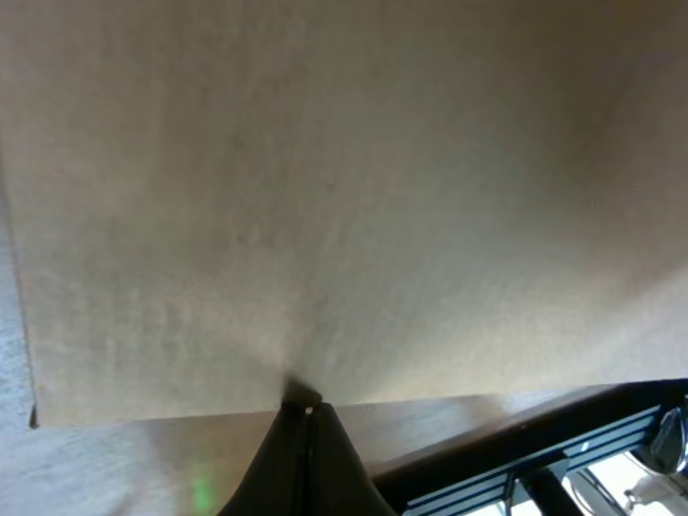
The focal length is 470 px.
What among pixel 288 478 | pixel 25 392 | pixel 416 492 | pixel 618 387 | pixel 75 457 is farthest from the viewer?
pixel 618 387

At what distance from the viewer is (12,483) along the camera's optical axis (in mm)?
216

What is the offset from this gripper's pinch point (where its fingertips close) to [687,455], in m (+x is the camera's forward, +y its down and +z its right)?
(0.283, 0.120, 0.275)

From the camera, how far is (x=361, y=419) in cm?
28.0

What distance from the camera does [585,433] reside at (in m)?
0.356

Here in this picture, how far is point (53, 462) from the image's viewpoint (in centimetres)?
21.7

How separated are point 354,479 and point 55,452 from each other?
21.6 cm

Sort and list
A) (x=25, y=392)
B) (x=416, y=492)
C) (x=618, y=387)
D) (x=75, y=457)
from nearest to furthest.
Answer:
1. (x=25, y=392)
2. (x=75, y=457)
3. (x=416, y=492)
4. (x=618, y=387)

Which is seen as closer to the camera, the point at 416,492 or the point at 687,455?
the point at 416,492

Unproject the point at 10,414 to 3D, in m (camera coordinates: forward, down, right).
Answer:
(0.192, 0.069, -0.146)

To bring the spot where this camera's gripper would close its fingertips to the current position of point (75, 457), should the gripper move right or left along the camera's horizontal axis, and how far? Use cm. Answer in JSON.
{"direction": "left", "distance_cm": 12.6}

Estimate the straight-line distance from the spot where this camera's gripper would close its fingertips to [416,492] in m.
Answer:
0.276

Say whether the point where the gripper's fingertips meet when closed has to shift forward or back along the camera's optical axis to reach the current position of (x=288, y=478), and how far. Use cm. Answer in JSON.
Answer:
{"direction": "back", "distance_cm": 3.1}

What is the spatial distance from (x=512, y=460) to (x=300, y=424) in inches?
12.44

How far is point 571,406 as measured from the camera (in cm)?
36.1

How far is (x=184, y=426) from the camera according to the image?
23.2 centimetres

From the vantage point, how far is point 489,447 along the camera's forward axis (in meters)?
0.348

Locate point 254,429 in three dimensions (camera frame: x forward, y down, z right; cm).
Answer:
(25.2, 9.4, -4.9)

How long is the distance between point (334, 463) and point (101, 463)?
21.6cm

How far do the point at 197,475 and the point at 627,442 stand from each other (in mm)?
341

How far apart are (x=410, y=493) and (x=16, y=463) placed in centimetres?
24.5

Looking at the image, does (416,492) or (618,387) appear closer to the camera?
(416,492)

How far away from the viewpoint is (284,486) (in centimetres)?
6.1

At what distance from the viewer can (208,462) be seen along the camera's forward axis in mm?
256

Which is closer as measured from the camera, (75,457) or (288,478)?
(288,478)

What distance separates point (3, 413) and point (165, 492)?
0.106m

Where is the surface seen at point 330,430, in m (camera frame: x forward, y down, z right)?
(0.078, 0.029, -0.002)
